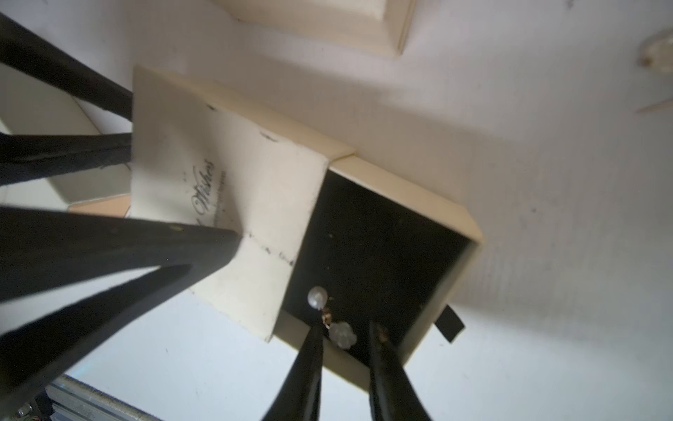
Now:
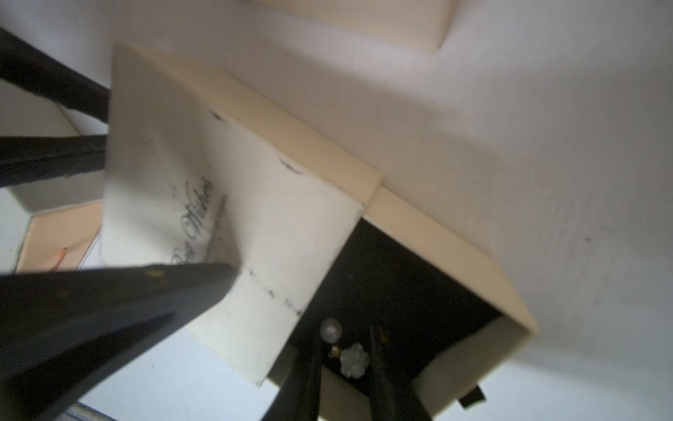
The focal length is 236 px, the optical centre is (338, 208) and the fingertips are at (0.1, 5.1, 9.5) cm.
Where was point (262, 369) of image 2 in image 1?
[268, 324]
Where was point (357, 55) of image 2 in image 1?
[336, 62]
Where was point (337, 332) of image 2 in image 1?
[323, 298]
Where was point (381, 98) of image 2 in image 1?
[356, 96]
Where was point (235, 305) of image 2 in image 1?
[241, 268]
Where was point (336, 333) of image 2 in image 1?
[322, 299]
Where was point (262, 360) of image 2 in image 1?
[267, 315]
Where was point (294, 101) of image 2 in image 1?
[286, 103]
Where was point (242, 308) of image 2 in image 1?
[246, 269]
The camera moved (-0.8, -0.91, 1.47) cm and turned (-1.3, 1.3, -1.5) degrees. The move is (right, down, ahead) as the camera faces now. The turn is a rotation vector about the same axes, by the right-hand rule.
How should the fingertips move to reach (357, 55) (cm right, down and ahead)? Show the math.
Match in image 1: (336, 62)
Lens distortion: small
Without the rotation = (336, 62) rotated by (1.3, -1.3, 1.5) degrees = (335, 54)
Shift in x = 335 − 357 = -22 px
Pixels from centre = 335 − 338 = -3 px
Depth = (focal length × move right − pixels from centre × move ahead) / shift = (236 × (-0.8) − (-3) × 1.47) / (-22) = (-188.8 − (-4.41)) / (-22) = -184.39 / (-22) = 8.4 cm
Right of the camera ≈ 0.7 cm
Down from the camera ≈ -5.1 cm
From the fingertips = (right, down, depth) − fingertips = (0.7, -5.1, 8.4) − (0.1, 5.1, 9.5) = (0.6, -10.2, -1.1) cm
Between the fingers? no
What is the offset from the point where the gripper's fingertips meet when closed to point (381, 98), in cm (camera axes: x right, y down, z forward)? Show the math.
Match in image 1: (356, 96)
Lens distortion: small
Without the rotation = (356, 96) rotated by (1.3, -1.3, 1.5) degrees = (354, 90)
Shift in x = 354 − 381 = -27 px
Pixels from centre = 354 − 338 = 16 px
Depth = (focal length × move right − pixels from centre × move ahead) / shift = (236 × (-0.8) − 16 × 1.47) / (-27) = (-188.8 − 23.52) / (-27) = -212.32 / (-27) = 7.9 cm
Right of the camera ≈ 1.4 cm
Down from the camera ≈ -3.4 cm
From the fingertips = (right, down, depth) − fingertips = (1.4, -3.4, 7.9) − (0.1, 5.1, 9.5) = (1.3, -8.5, -1.6) cm
Between the fingers? no
